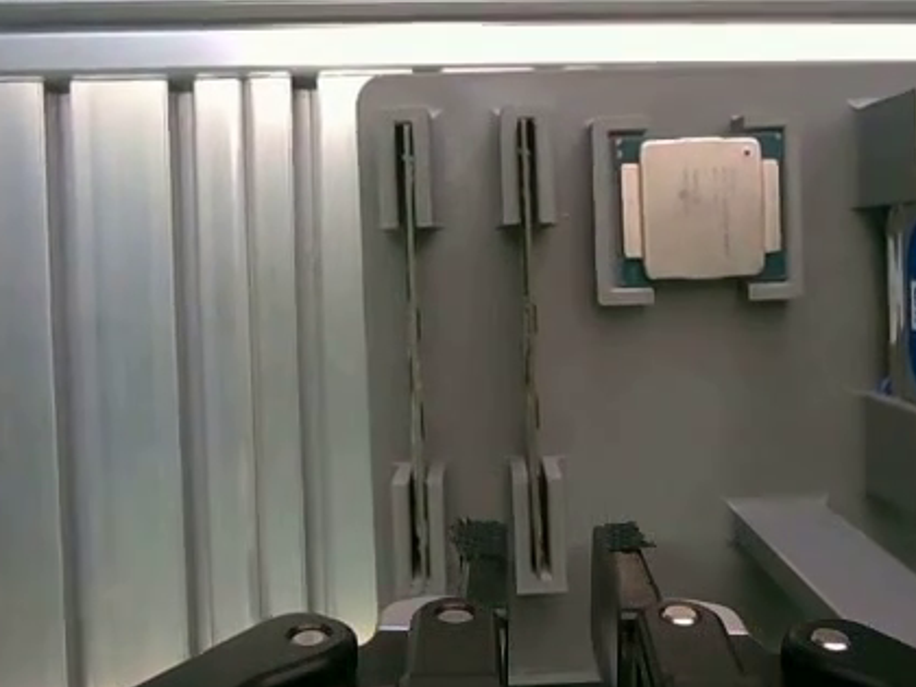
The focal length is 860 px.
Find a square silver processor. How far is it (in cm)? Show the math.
Location: (703, 184)
Endpoints: (701, 138), (704, 277)
Size in the image = sqrt((704 - 701)^2 + (277 - 138)^2) = 139 px
Physical size ≈ 4.3 cm
Distance = focal length * physical size / size in the image = 860 * 4.3 / 139 = 26.6 cm
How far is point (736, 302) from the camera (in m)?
0.28
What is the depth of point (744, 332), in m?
0.28
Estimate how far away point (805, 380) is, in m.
0.28
